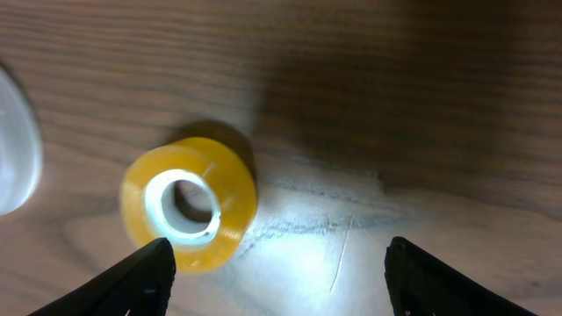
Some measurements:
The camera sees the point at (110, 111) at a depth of 12.9 centimeters.
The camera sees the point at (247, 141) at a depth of 12.0 centimeters.
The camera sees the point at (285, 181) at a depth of 12.1 centimeters.
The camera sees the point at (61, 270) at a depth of 15.8 centimeters.
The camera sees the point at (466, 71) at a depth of 10.0 centimeters.
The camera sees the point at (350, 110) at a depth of 11.0 centimeters.
